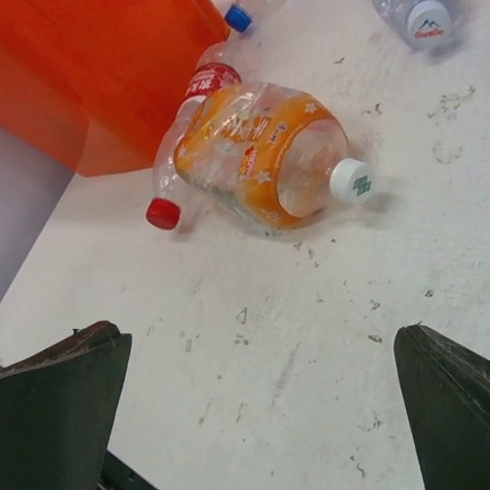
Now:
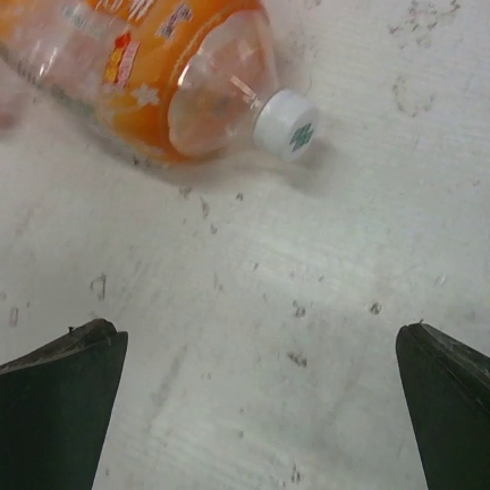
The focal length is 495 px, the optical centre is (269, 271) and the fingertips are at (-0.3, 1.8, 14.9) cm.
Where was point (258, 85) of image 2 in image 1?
[333, 161]
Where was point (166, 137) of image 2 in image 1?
[277, 203]
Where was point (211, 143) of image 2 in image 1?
[309, 205]
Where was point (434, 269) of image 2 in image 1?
[471, 258]
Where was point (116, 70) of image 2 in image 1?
[245, 166]
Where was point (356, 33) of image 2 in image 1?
[406, 124]
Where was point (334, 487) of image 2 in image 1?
[406, 427]
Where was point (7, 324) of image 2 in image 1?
[184, 351]
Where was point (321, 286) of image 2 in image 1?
[390, 286]
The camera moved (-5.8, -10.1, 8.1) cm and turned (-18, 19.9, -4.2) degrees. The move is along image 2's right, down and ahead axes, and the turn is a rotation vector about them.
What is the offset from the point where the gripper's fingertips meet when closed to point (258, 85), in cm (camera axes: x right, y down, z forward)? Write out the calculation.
In image 1: (333, 161)
Lens distortion: small
Without the rotation = (333, 161) rotated by (18, -19.9, 4.2) degrees = (170, -26)
Disparity in y = -26 − 85 = -111 px
Pixels from centre = -26 − 271 = -297 px
Depth = (focal length × move down − pixels from centre × move ahead) / disparity = (495 × (-10.1) − (-297) × 8.1) / (-111) = (-4999.5 − (-2405.7)) / (-111) = -2593.8 / (-111) = 23.4 cm
Right of the camera = (x − centre x) × depth / focal length = (258 − 269) × 23.4 / 495 = -0.5 cm
Down from the camera = (y − centre y) × depth / focal length = (85 − 271) × 23.4 / 495 = -8.8 cm
From the fingertips = (right, down, depth) − fingertips = (-0.5, -8.8, 23.4) − (-0.3, 1.8, 14.9) = (-0.2, -10.6, 8.5) cm
Between the fingers? no
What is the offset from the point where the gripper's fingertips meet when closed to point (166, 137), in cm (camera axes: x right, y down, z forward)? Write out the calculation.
In image 1: (277, 203)
Lens distortion: small
Without the rotation = (277, 203) rotated by (18, -19.9, 4.2) degrees = (101, 14)
Disparity in y = 14 − 137 = -123 px
Pixels from centre = 14 − 271 = -257 px
Depth = (focal length × move down − pixels from centre × move ahead) / disparity = (495 × (-10.1) − (-257) × 8.1) / (-123) = (-4999.5 − (-2081.7)) / (-123) = -2917.8 / (-123) = 23.7 cm
Right of the camera = (x − centre x) × depth / focal length = (166 − 269) × 23.7 / 495 = -4.9 cm
Down from the camera = (y − centre y) × depth / focal length = (137 − 271) × 23.7 / 495 = -6.4 cm
From the fingertips = (right, down, depth) − fingertips = (-4.9, -6.4, 23.7) − (-0.3, 1.8, 14.9) = (-4.6, -8.2, 8.8) cm
Between the fingers? no
